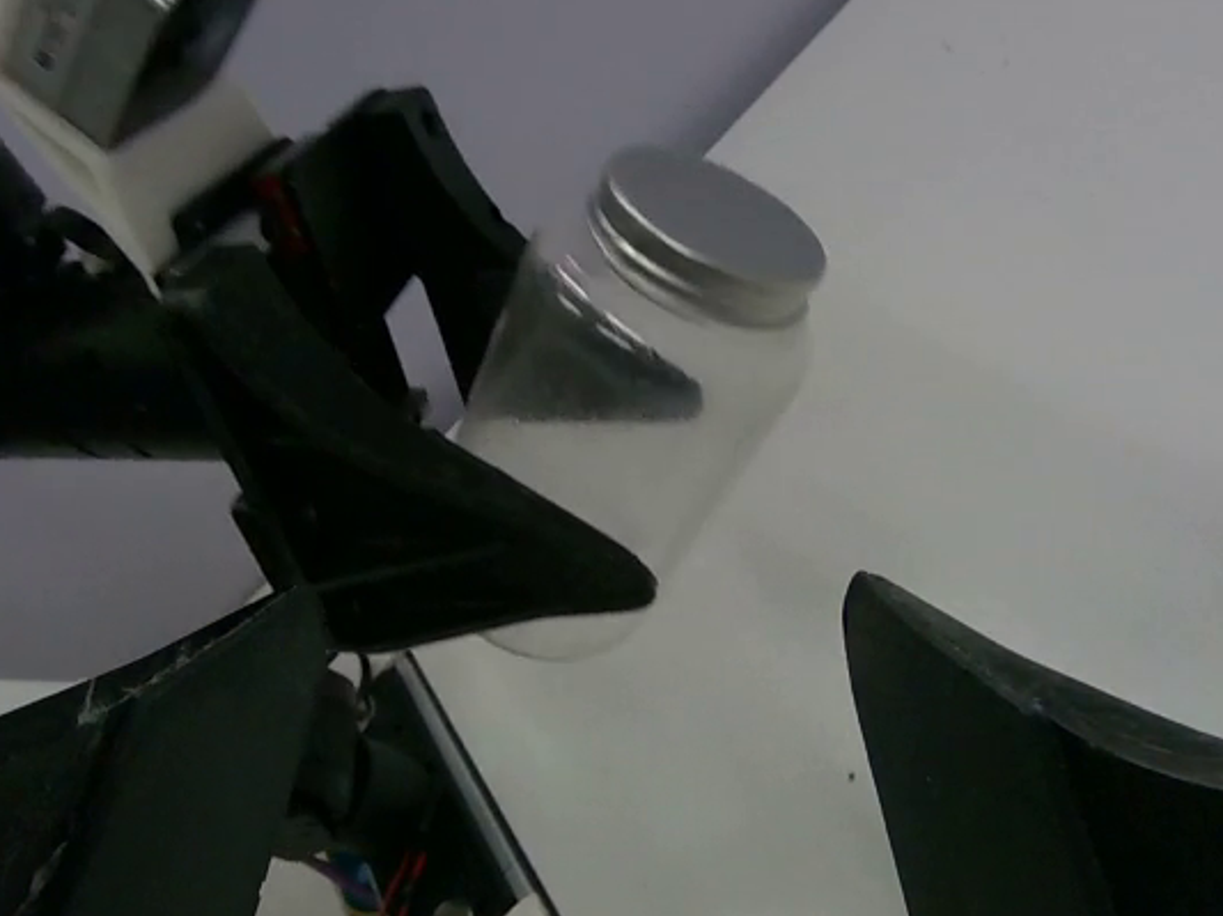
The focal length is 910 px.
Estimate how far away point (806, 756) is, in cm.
43.0
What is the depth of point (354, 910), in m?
0.537
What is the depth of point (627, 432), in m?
0.193
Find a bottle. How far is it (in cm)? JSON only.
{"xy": [657, 407], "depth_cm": 19.0}
